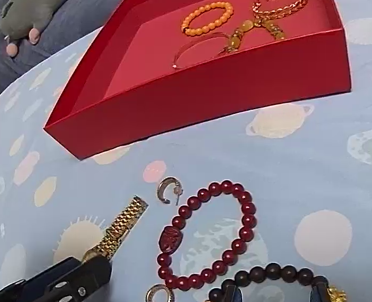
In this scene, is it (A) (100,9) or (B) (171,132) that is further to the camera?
(A) (100,9)

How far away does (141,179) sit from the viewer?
0.237 m

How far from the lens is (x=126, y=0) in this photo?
409mm

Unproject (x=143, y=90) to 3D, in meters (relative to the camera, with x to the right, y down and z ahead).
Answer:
(-0.030, -0.042, 0.225)

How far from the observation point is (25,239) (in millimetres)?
278

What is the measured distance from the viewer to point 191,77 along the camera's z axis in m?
0.211

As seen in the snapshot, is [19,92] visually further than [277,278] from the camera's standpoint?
Yes

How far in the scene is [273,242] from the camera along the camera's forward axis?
0.158 meters

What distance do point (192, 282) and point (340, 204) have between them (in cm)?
8.8

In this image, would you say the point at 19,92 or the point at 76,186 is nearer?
the point at 76,186

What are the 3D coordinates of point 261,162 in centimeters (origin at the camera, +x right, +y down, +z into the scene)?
(4.5, 0.7, 19.4)

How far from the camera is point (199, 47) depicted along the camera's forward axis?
0.321 meters

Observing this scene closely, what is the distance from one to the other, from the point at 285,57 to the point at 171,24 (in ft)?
0.791

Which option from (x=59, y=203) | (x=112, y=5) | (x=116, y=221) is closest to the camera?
(x=116, y=221)

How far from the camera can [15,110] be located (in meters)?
0.525

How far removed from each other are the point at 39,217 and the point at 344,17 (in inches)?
12.90

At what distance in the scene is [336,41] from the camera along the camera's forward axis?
170mm

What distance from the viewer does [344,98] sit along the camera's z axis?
195 mm

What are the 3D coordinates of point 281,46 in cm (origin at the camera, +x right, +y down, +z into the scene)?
(5.2, -6.3, 18.2)

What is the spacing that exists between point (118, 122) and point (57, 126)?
0.057 metres

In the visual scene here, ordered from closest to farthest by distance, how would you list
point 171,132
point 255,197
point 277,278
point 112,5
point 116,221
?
point 277,278 → point 255,197 → point 116,221 → point 171,132 → point 112,5

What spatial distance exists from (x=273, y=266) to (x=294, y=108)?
10.9 cm

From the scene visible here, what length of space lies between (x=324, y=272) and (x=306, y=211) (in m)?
0.035
